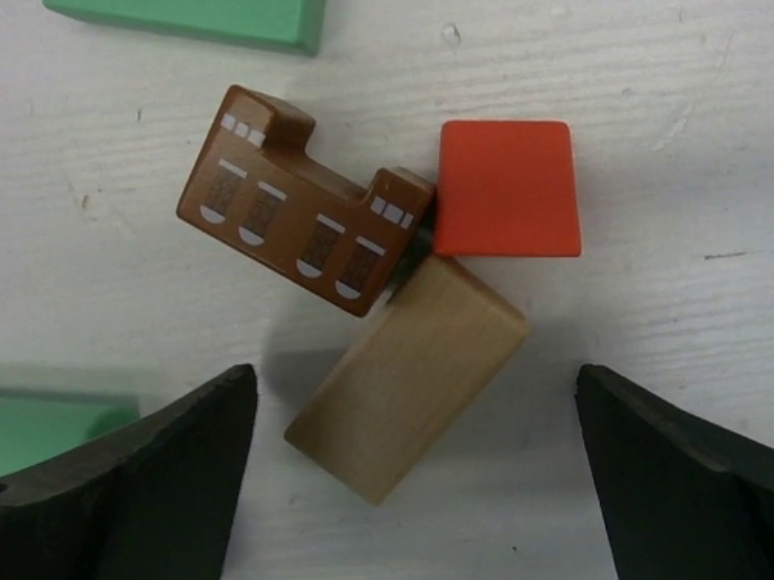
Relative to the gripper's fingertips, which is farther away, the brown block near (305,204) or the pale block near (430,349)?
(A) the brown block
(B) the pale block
A
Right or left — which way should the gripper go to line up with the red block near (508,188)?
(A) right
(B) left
A
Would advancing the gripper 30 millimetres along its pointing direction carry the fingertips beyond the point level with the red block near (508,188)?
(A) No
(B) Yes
B
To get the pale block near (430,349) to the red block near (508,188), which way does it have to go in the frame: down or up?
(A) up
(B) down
A
